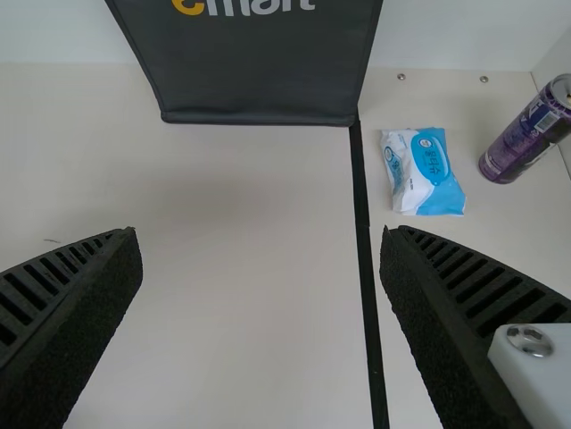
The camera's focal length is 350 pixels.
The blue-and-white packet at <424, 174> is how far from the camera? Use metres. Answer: I'd estimate 0.442m.
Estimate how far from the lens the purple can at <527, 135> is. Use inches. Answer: It's about 16.5in away.
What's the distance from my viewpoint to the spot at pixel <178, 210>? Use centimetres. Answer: The spot at pixel <178, 210> sits about 47.8cm away.
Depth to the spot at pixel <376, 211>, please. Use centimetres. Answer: Estimated at 48.1cm.
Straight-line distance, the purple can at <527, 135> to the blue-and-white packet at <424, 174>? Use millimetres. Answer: They're about 128mm apart.
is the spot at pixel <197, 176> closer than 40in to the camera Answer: yep
